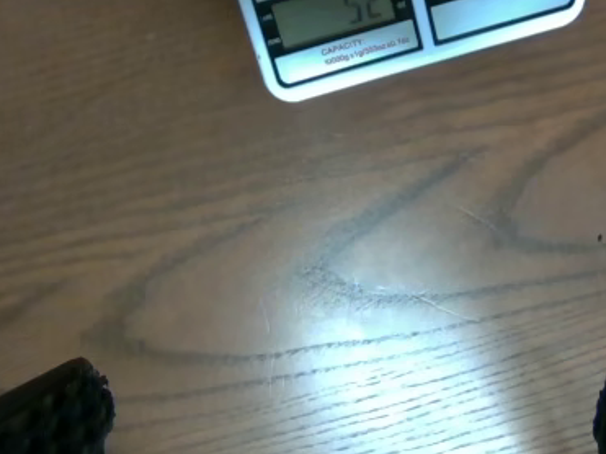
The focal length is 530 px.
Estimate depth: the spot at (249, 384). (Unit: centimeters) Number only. 28.7
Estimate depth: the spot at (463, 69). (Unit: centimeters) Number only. 24.9
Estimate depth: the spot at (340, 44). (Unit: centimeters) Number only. 23.5
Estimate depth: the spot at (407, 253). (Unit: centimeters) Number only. 26.8
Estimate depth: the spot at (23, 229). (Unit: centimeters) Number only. 27.9
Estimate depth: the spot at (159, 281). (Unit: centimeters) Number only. 27.9
